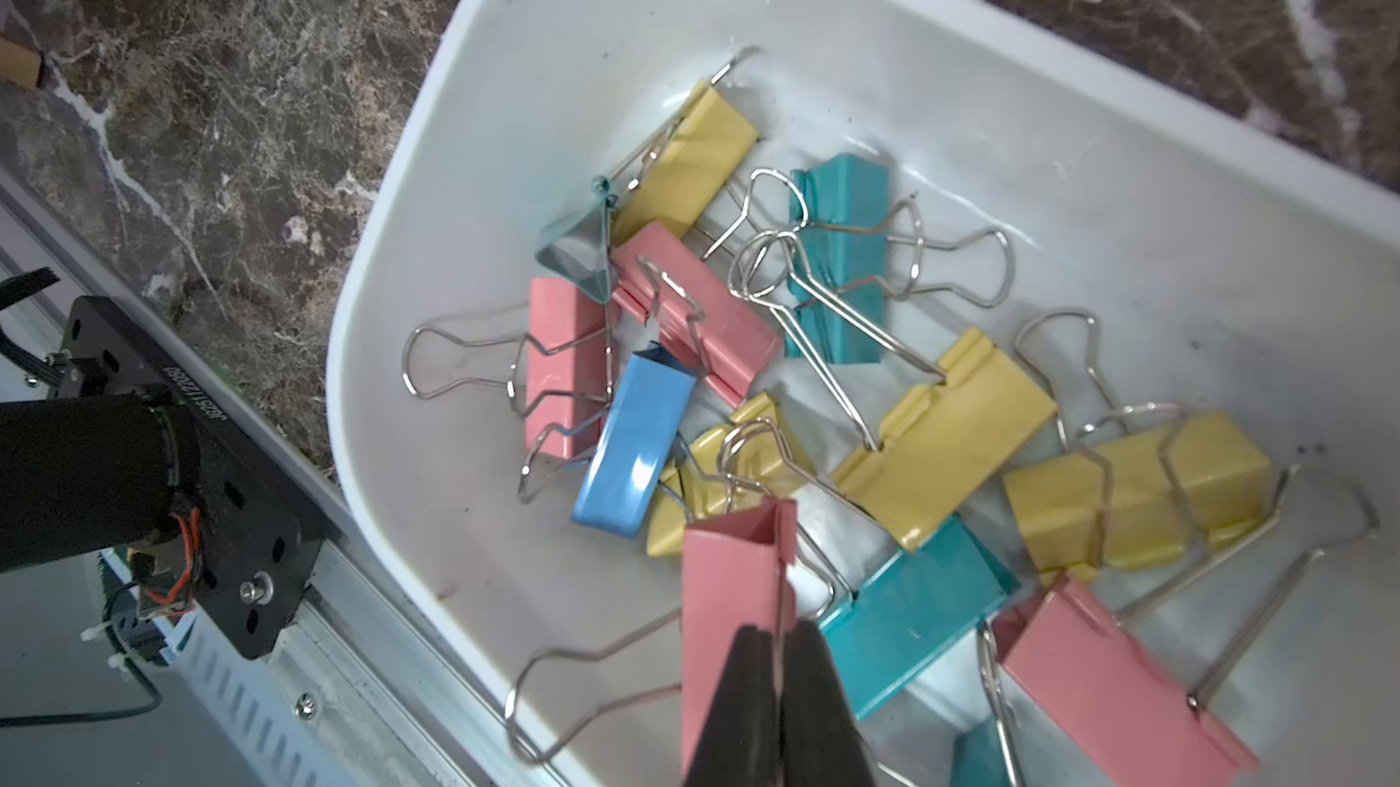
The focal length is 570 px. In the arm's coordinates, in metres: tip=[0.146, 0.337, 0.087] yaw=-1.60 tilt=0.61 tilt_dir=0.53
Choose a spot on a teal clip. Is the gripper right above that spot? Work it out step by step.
Teal clip: at (934, 591)
Spot straight below the gripper: (859, 535)
Gap right in the picture ≈ 0.021 m
Gap up in the picture ≈ -0.007 m
Picture right, in the arm's axes = (cos(yaw), sin(yaw)) = (cos(-1.60), sin(-1.60)) = (-0.029, -1.000)
Picture up, in the arm's axes = (-sin(yaw), cos(yaw)) = (1.000, -0.029)
Move = gap right × picture right + gap up × picture up = 0.021 × (-0.029, -1.000) + (-0.007) × (1.000, -0.029) = (-0.008, -0.021) m
Goal = tip + move = (0.146, 0.337) + (-0.008, -0.021) = (0.138, 0.316) m
Length of the move = √((-0.008)² + (-0.021)²) = 0.022 m
Lined up (within 0.02 m)? 0.022 ≥ 0.02, so no
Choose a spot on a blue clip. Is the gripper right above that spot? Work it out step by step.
Blue clip: at (657, 383)
Spot straight below the gripper: (859, 535)
Gap right in the picture ≈ -0.053 m
Gap up in the picture ≈ 0.040 m
Picture right, in the arm's axes = (cos(yaw), sin(yaw)) = (cos(-1.60), sin(-1.60)) = (-0.029, -1.000)
Picture up, in the arm's axes = (-sin(yaw), cos(yaw)) = (1.000, -0.029)
Move = gap right × picture right + gap up × picture up = -0.053 × (-0.029, -1.000) + 0.040 × (1.000, -0.029) = (0.042, 0.052) m
Goal = tip + move = (0.146, 0.337) + (0.042, 0.052) = (0.188, 0.389) m
Length of the move = √(0.042² + 0.052²) = 0.067 m
Lined up (within 0.02 m)? 0.067 ≥ 0.02, so no
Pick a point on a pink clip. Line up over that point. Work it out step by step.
Pink clip: at (708, 319)
Spot straight below the gripper: (859, 535)
Gap right in the picture ≈ -0.036 m
Gap up in the picture ≈ 0.057 m
Picture right, in the arm's axes = (cos(yaw), sin(yaw)) = (cos(-1.60), sin(-1.60)) = (-0.029, -1.000)
Picture up, in the arm's axes = (-sin(yaw), cos(yaw)) = (1.000, -0.029)
Move = gap right × picture right + gap up × picture up = -0.036 × (-0.029, -1.000) + 0.057 × (1.000, -0.029) = (0.058, 0.034) m
Goal = tip + move = (0.146, 0.337) + (0.058, 0.034) = (0.204, 0.371) m
Length of the move = √(0.058² + 0.034²) = 0.067 m
Lined up before moving (within 0.02 m)? 0.067 ≥ 0.02, so no
